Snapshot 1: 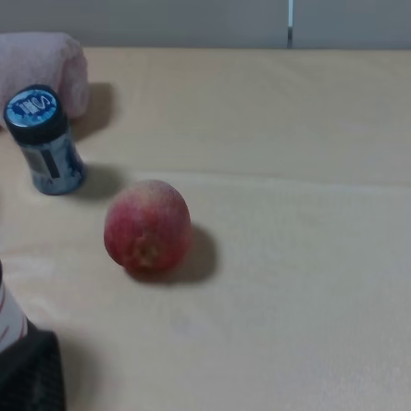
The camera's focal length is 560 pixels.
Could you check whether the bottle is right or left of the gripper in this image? Left.
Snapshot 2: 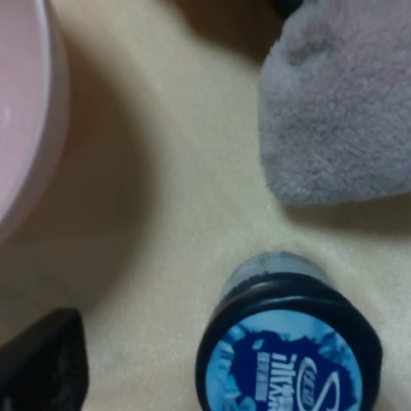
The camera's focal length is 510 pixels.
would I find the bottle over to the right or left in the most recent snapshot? Right.
